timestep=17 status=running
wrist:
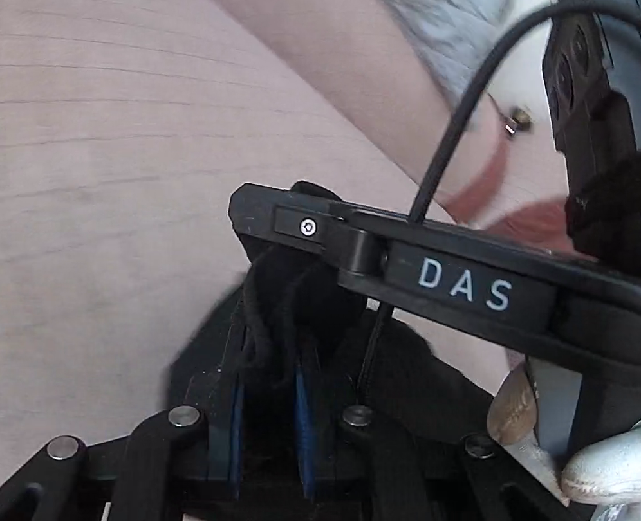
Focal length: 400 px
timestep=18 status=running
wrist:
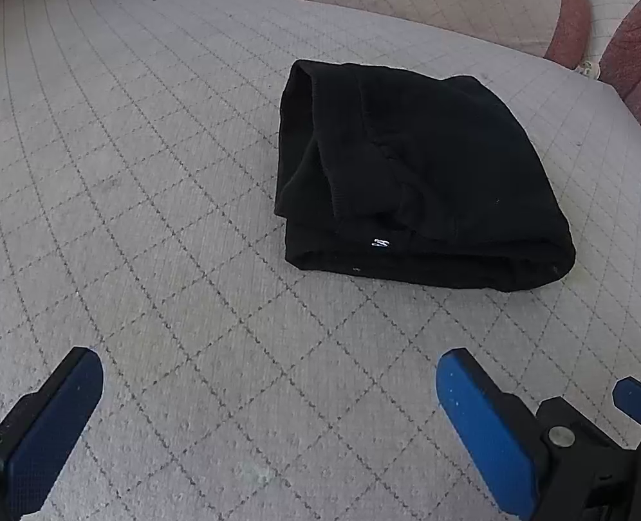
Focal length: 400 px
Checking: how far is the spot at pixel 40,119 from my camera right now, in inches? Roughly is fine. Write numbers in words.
ten inches
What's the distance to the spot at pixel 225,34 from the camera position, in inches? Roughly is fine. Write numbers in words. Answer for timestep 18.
fifteen inches
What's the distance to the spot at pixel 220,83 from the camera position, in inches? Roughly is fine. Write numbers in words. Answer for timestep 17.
fourteen inches
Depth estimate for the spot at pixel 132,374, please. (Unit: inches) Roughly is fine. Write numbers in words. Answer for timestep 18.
seven inches
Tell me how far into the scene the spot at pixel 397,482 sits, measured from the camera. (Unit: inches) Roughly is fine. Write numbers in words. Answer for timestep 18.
seven inches
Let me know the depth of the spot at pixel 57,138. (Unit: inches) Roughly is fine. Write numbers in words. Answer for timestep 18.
ten inches
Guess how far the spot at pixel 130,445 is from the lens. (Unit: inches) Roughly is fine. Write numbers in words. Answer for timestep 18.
six inches
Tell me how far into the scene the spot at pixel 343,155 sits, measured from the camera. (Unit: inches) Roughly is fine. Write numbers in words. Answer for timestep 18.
eight inches
